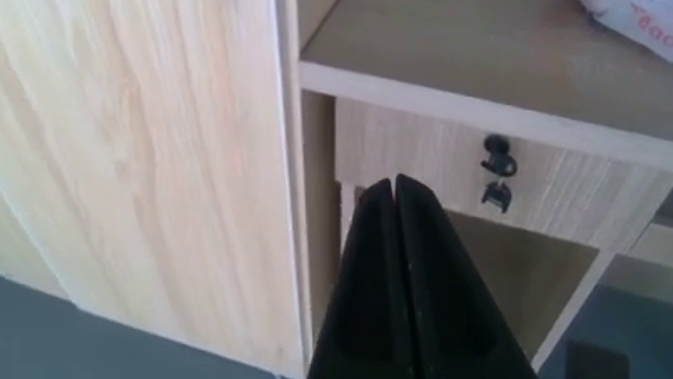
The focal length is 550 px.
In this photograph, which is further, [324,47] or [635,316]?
[635,316]

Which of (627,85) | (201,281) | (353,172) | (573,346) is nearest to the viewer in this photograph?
(627,85)

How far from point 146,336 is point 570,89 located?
1.009 metres

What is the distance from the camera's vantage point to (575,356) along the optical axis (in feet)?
3.559

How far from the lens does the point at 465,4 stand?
1.728 feet

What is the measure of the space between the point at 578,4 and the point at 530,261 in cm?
41.4

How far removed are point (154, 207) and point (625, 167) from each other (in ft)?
1.644

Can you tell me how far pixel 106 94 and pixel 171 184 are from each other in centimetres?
12.0

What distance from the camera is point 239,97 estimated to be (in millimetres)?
494

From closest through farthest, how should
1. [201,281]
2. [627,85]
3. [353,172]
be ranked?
1. [627,85]
2. [353,172]
3. [201,281]

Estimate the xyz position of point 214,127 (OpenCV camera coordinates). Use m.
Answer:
(-0.117, -0.058, 0.528)

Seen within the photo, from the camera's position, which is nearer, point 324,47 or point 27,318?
point 324,47

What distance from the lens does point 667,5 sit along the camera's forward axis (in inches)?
16.96

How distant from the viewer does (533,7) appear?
523mm

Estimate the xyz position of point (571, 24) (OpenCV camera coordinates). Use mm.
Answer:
(215, -150, 505)

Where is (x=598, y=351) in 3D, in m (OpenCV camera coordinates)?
(0.536, 0.332, 1.093)

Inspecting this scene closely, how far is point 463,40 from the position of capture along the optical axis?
48.6 centimetres

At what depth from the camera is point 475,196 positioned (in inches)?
20.45

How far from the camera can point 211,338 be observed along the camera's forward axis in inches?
35.96

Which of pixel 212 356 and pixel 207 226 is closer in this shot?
pixel 207 226

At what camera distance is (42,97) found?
0.575 m

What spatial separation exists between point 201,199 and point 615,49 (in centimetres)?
44.0

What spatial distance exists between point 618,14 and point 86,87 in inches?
19.54
